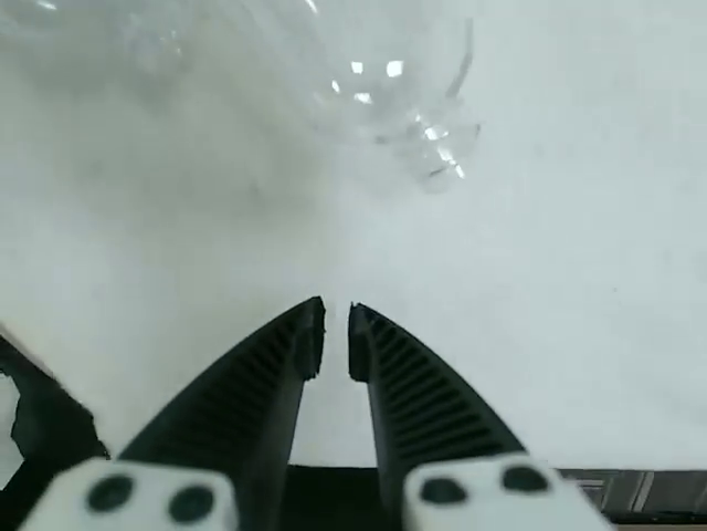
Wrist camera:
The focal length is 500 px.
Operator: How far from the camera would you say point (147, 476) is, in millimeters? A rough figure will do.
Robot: 75 mm
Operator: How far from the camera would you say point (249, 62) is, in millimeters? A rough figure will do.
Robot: 156 mm
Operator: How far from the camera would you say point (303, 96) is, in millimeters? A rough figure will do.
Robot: 160 mm
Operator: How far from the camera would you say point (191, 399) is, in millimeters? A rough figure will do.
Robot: 97 mm
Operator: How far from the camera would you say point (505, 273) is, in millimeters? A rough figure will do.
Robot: 188 mm
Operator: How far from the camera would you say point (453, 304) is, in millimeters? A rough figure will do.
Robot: 194 mm
